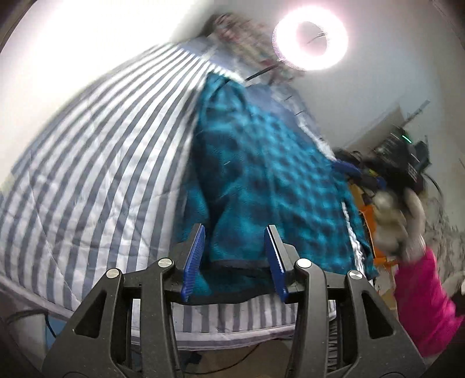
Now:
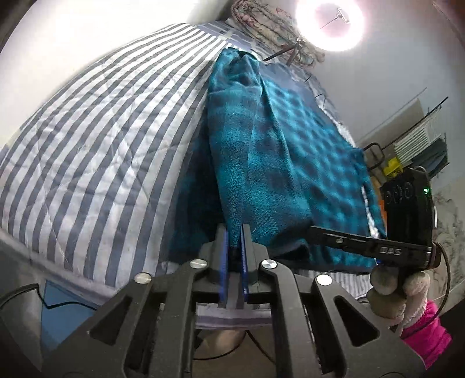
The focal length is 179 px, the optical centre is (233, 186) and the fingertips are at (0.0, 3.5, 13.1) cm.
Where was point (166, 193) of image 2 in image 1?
[164, 241]
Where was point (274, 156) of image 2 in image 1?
[258, 190]
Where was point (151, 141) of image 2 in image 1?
[144, 189]
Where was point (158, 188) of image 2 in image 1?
[156, 237]
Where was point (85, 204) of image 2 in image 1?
[92, 258]
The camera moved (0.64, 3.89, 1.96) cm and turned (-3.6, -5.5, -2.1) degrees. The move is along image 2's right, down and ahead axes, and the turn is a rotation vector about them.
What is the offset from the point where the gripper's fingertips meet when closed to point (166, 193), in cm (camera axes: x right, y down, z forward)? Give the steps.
Same point in image 1: (164, 241)
Lens distortion: too large to triangulate
Depth by eye ≈ 16.8 cm
Right of the camera ≈ -6.6 cm
Down from the camera ≈ 0.7 cm
From the fingertips = (right, down, depth) - fingertips = (-6.6, 0.7, 16.8) - (0.0, 3.5, 13.1) = (-6.6, -2.8, 3.7) cm
Is that point where the fingertips would close? no
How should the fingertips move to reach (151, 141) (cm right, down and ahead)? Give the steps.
Same point in image 1: (144, 189)
Lens distortion: too large to triangulate
Depth by eye ≈ 18.2 cm
Right of the camera ≈ -9.3 cm
Down from the camera ≈ -5.1 cm
From the fingertips = (right, down, depth) - fingertips = (-9.3, -5.1, 18.2) - (0.0, 3.5, 13.1) = (-9.3, -8.6, 5.1) cm
Is that point where the fingertips would close? no
